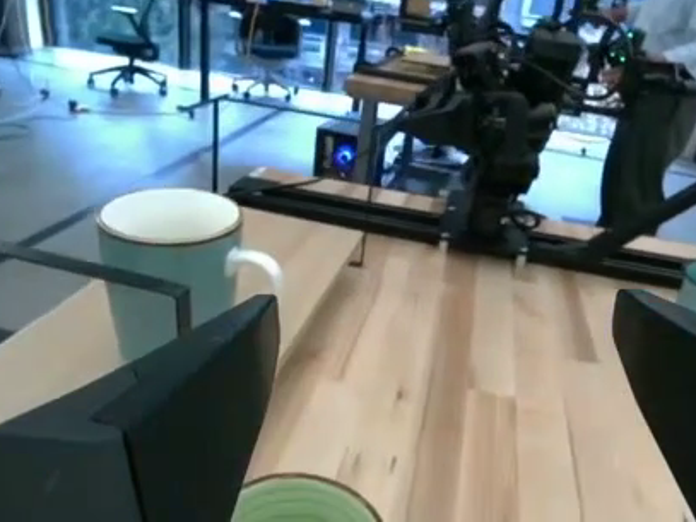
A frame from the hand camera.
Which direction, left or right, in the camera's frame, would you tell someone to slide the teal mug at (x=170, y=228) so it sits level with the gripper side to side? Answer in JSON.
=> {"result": "right"}
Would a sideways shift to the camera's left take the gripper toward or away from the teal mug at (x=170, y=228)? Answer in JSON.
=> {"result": "toward"}
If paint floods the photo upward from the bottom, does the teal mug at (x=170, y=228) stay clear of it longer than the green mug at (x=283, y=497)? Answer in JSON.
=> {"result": "yes"}
